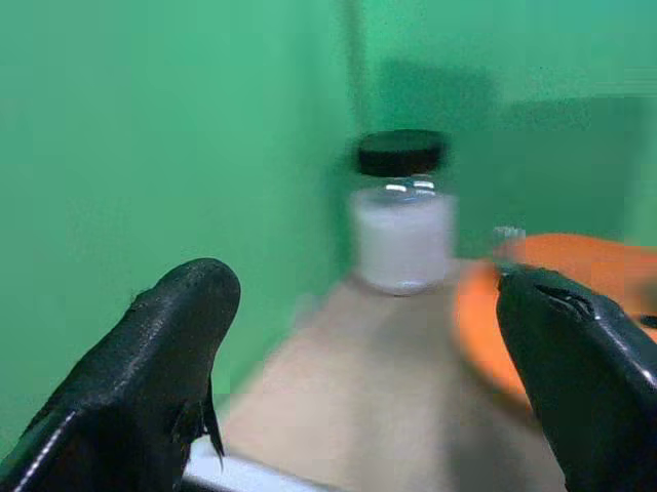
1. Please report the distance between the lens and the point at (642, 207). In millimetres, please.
Roughly 400 millimetres from the viewpoint.
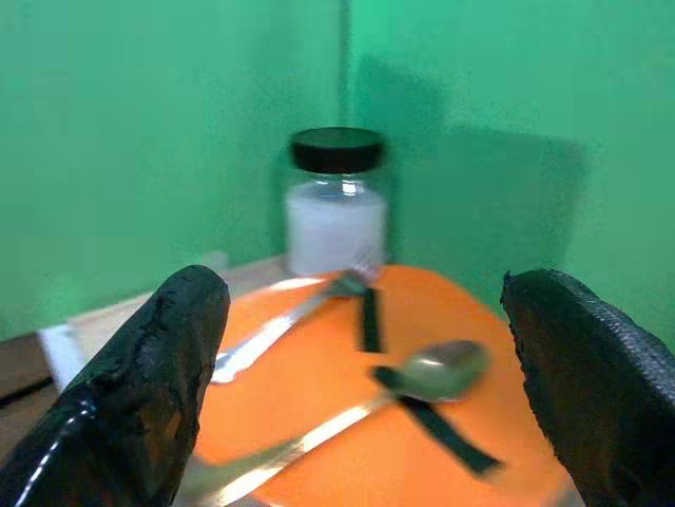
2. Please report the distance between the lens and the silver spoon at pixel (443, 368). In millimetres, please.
Roughly 280 millimetres from the viewpoint.
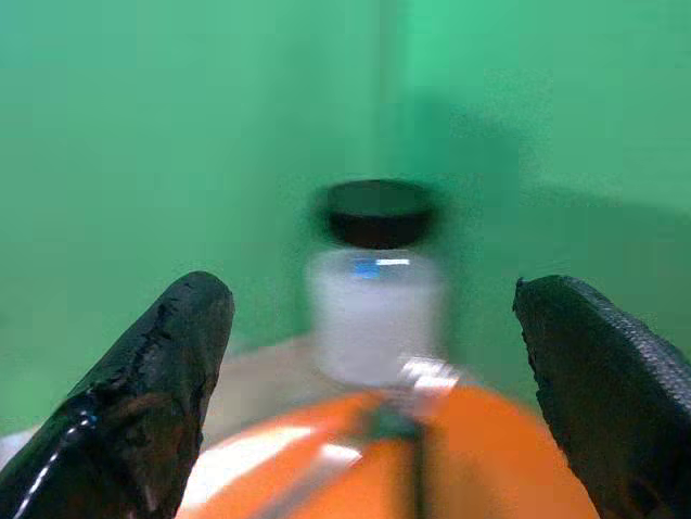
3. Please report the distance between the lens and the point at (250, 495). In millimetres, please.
Roughly 236 millimetres from the viewpoint.
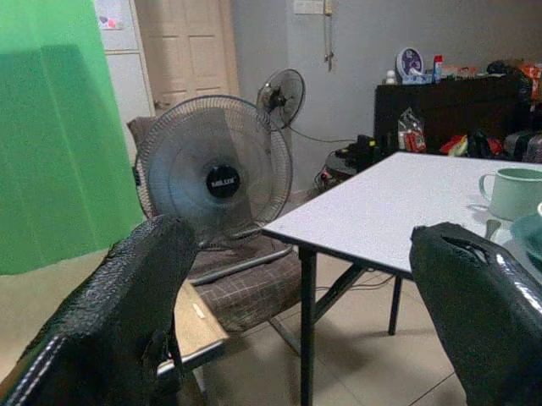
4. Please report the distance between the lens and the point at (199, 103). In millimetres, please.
Roughly 903 millimetres from the viewpoint.
